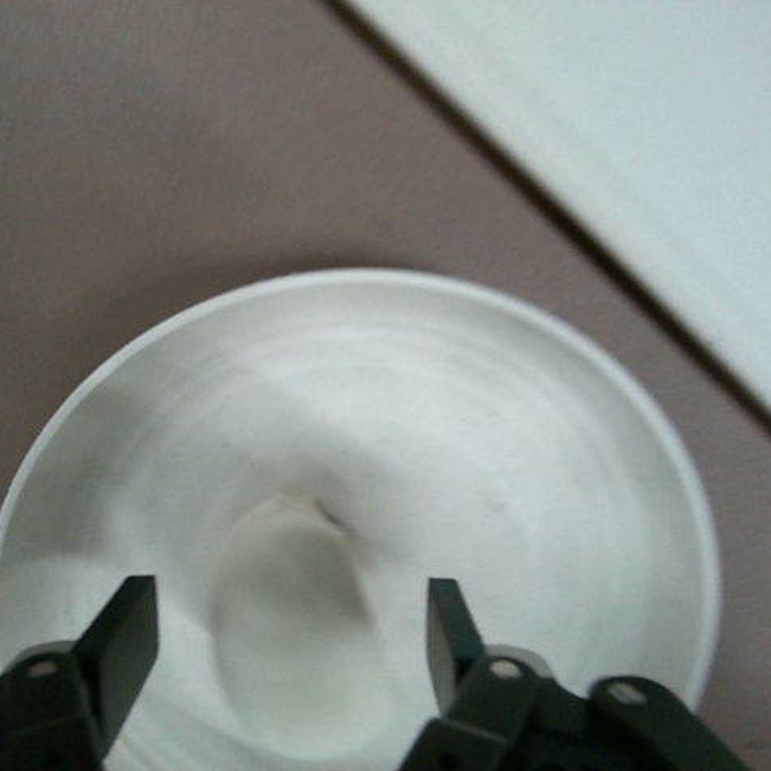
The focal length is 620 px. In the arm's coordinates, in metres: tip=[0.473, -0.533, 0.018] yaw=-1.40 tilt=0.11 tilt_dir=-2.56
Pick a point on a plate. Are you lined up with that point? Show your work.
Plate: pixel (482, 450)
Going straight down, the gripper lands at: (291, 595)
Error right in the image ≈ 0.056 m
Error up in the image ≈ 0.041 m
Image right, in the arm's axes = (cos(yaw), sin(yaw)) = (cos(-1.40), sin(-1.40)) = (0.170, -0.985)
Image up, in the arm's axes = (-sin(yaw), cos(yaw)) = (0.985, 0.170)
Move = error right · image right + error up · image up = 0.056 · (0.170, -0.985) + 0.041 · (0.985, 0.170) = (0.050, -0.048) m
Target = tip + move = (0.473, -0.533) + (0.050, -0.048) = (0.523, -0.581) m
Distance to move = √(0.050² + (-0.048)²) = 0.069 m
Lined up (within 0.02 m)? 0.069 ≥ 0.02, so no
